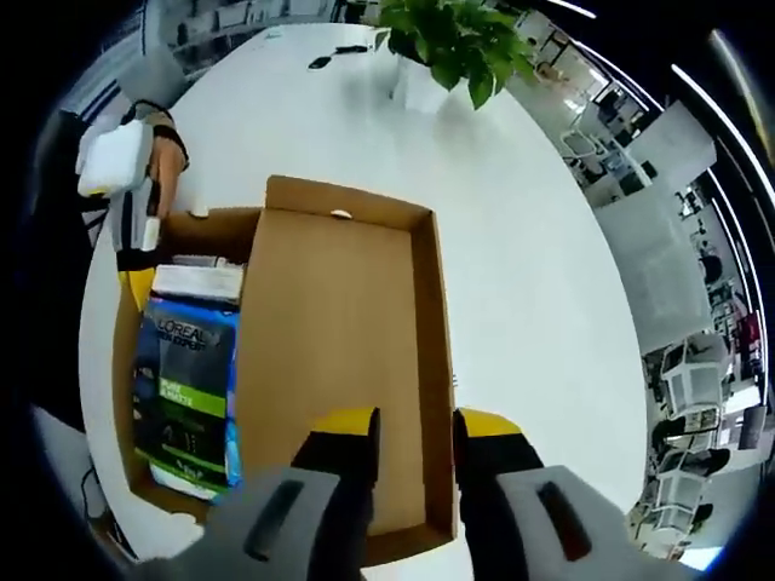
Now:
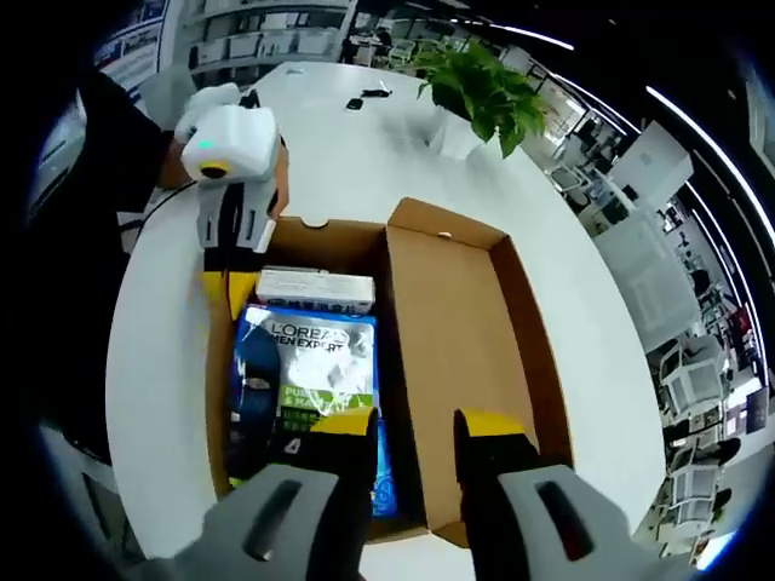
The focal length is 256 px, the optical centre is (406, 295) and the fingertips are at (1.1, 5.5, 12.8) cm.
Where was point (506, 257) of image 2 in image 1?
[426, 238]
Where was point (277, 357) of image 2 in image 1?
[159, 351]
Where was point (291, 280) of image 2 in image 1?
[176, 275]
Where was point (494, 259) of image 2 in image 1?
[414, 241]
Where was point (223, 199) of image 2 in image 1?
[123, 205]
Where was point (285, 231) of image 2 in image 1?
[180, 223]
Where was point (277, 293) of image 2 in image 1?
[166, 288]
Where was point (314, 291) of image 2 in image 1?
[193, 286]
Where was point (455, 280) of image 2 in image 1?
[353, 267]
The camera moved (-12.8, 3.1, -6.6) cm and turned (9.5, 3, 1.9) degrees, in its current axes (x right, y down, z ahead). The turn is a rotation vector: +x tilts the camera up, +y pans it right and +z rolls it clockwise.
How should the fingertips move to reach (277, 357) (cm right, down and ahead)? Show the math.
Match in image 1: (159, 351)
Lens distortion: too large to triangulate
Depth ~ 19.4 cm
Right of the camera ~ -10.9 cm
Down from the camera ~ 5.3 cm
From the fingertips = (right, down, depth) - fingertips = (-10.9, 5.3, 19.4) - (1.1, 5.5, 12.8) = (-12.0, -0.2, 6.6) cm
Between the fingers? no
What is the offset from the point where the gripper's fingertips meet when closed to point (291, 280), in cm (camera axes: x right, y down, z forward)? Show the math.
Match in image 1: (176, 275)
Lens distortion: too large to triangulate
Depth ~ 23.0 cm
Right of the camera ~ -11.1 cm
Down from the camera ~ -1.5 cm
From the fingertips = (right, down, depth) - fingertips = (-11.1, -1.5, 23.0) - (1.1, 5.5, 12.8) = (-12.2, -7.0, 10.2) cm
Between the fingers? no
